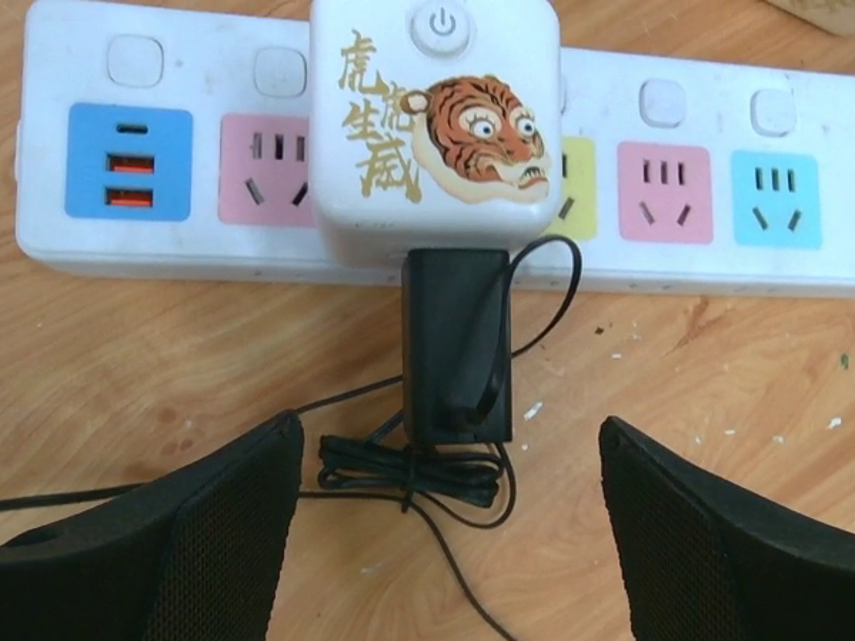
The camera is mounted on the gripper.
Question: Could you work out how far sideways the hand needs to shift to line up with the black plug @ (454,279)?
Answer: Right by 1 mm

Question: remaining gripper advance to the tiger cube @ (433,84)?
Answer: 47 mm

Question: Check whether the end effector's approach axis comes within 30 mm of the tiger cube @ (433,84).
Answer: Nope

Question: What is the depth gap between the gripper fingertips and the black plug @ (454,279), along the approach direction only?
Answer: 28 mm

